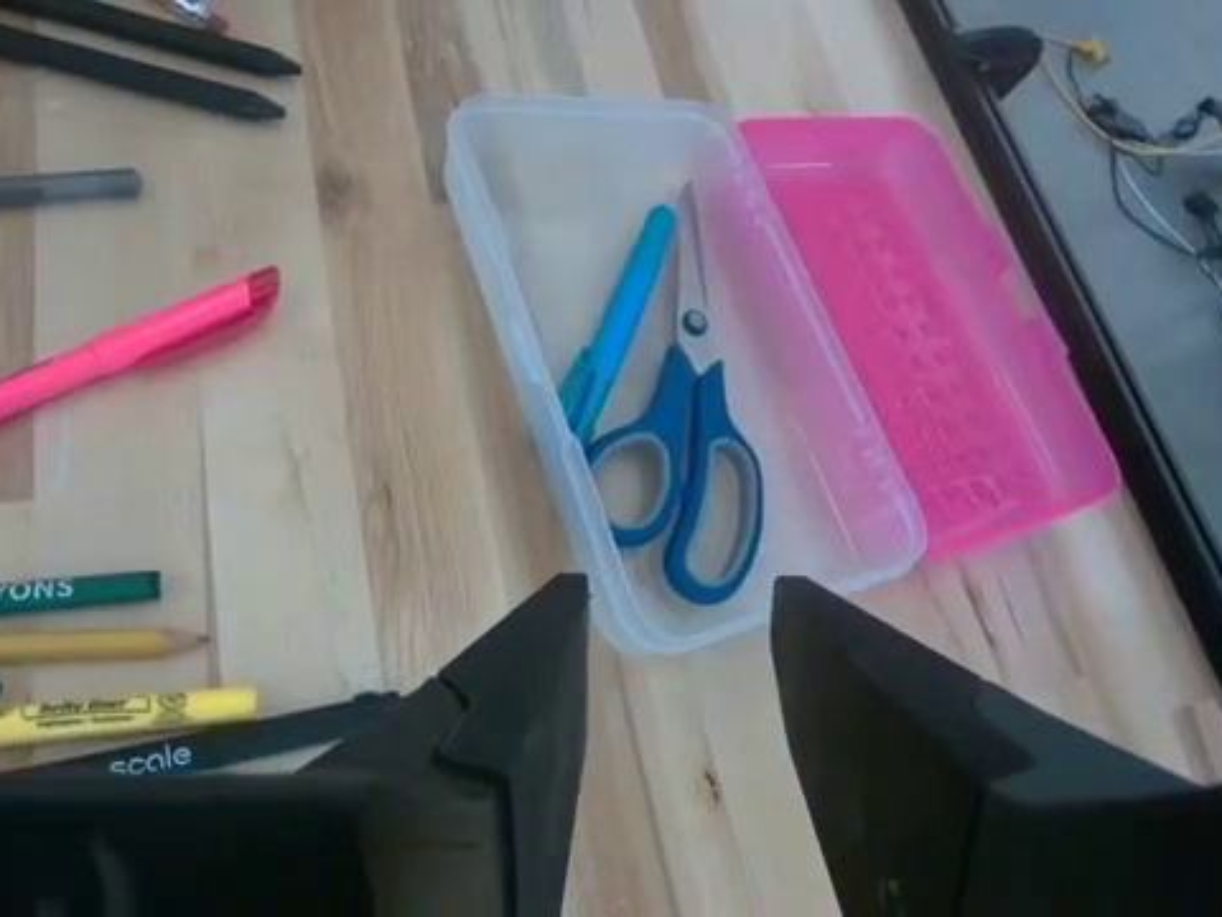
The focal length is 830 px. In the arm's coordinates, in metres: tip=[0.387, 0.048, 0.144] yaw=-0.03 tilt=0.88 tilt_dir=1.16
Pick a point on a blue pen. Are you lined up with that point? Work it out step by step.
Blue pen: at (614, 317)
Spot straight below the gripper: (418, 738)
Offset right in the picture ~ 0.057 m
Offset up in the picture ~ 0.157 m
Picture right, in the arm's axes = (cos(yaw), sin(yaw)) = (cos(-0.03), sin(-0.03)) = (1.000, -0.030)
Picture up, in the arm's axes = (-sin(yaw), cos(yaw)) = (0.030, 1.000)
Move = offset right * picture right + offset up * picture up = 0.057 * (1.000, -0.030) + 0.157 * (0.030, 1.000) = (0.062, 0.155) m
Target = tip + move = (0.387, 0.048) + (0.062, 0.155) = (0.449, 0.203) m
Distance to move = sqrt(0.062**2 + 0.155**2) = 0.167 m
Lined up (within 0.02 m)? 0.167 >= 0.02, so no
